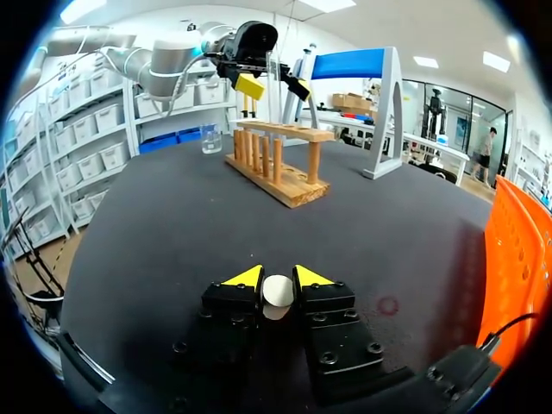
the spot at (129, 141) depth value - 1.25 m
camera-to-spot at (296, 167) distance - 0.35 m
viewer distance to the spot at (189, 115) - 1.92 m
3D dist the spot at (242, 175) to the spot at (129, 141) - 1.77 m
Euclidean the spot at (189, 115)–the spot at (346, 93) - 3.15 m
